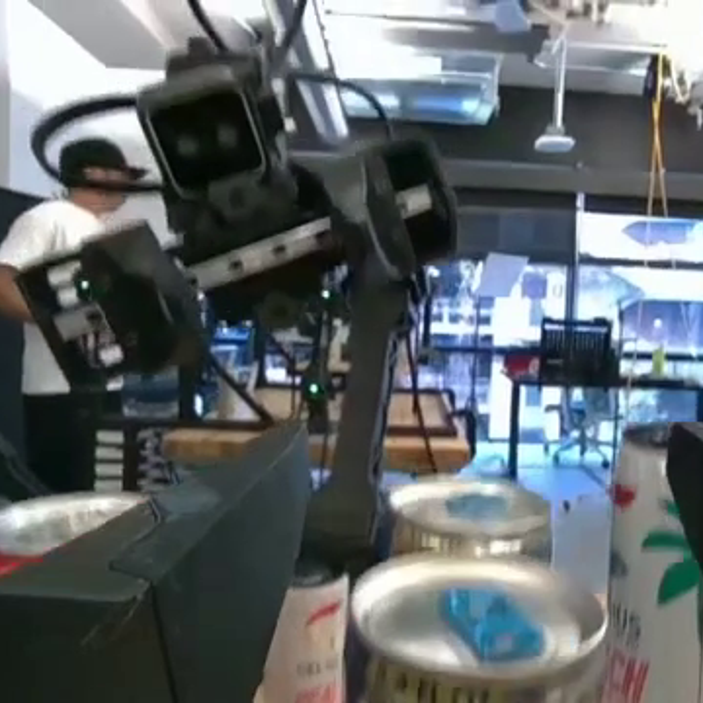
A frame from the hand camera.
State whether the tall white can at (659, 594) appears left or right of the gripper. right
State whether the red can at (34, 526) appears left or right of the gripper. left
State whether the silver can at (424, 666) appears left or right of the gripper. left
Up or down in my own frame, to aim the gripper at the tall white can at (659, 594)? down
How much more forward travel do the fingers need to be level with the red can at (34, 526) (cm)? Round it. 6
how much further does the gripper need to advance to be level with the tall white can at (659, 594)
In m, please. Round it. 0.06
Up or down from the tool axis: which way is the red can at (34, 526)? down
